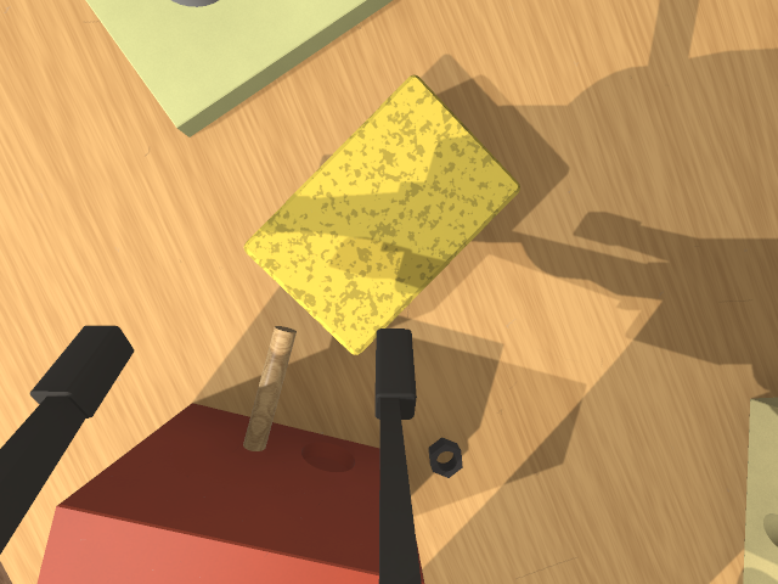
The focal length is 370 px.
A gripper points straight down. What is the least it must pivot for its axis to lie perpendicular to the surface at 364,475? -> About 90 degrees
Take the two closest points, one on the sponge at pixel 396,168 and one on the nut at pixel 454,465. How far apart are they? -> About 6.9 cm
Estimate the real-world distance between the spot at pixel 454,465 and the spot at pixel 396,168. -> About 15.2 cm
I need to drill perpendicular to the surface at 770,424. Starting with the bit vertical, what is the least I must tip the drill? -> About 90 degrees
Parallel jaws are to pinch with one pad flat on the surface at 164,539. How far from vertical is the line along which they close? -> About 0 degrees
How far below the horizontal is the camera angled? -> About 85 degrees
